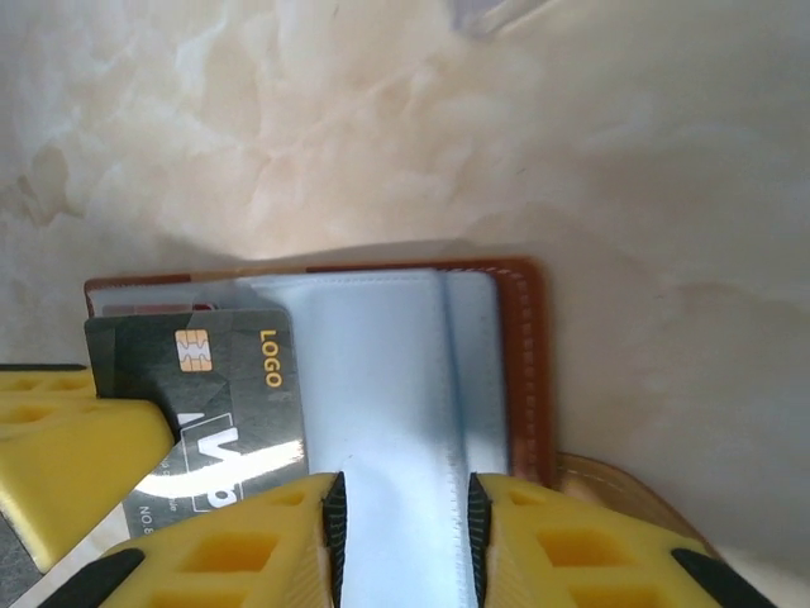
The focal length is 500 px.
Sideways adjustment for the dark grey credit card at (209, 393)? Round it.

2 inches to the left

Determine if the end effector, advanced 3 inches along its pointing direction, would still be short of the dark grey credit card at (209, 393). Return a boolean.

false

